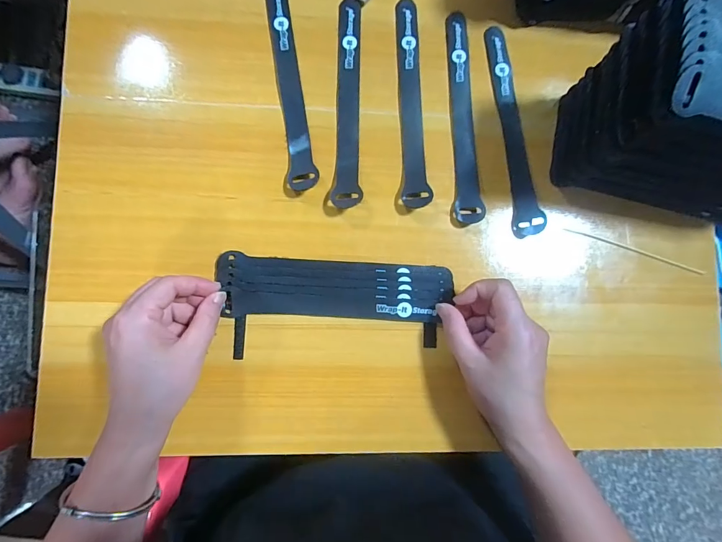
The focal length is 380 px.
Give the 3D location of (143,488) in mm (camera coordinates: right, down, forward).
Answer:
(-149, 149, 258)

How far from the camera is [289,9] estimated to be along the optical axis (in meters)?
0.36

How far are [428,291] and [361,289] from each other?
0.190 feet

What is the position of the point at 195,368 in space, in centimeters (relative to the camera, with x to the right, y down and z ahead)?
(-12.1, 7.1, 27.4)

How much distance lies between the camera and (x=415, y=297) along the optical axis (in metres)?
0.33

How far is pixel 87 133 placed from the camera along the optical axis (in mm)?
329

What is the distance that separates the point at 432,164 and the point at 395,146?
38 millimetres

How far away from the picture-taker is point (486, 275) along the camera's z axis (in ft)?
1.10

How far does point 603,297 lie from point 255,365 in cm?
32.3

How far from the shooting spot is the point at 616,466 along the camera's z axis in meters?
0.90

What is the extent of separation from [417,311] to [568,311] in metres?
0.14

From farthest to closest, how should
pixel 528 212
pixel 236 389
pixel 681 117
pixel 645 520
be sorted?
pixel 645 520 > pixel 528 212 > pixel 236 389 > pixel 681 117

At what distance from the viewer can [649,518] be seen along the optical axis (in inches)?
36.59

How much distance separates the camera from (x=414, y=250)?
1.106ft

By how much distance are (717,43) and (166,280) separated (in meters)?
0.41

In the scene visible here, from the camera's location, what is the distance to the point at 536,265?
0.34m

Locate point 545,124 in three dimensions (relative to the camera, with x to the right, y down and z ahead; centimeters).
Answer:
(18.1, -14.4, 36.8)

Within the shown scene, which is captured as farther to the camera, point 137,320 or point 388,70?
point 388,70

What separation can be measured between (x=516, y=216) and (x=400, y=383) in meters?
0.18

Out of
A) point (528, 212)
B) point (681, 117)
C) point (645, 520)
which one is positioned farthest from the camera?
point (645, 520)

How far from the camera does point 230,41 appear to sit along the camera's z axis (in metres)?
0.35

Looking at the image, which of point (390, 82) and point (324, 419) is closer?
point (324, 419)

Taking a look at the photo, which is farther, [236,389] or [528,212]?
[528,212]
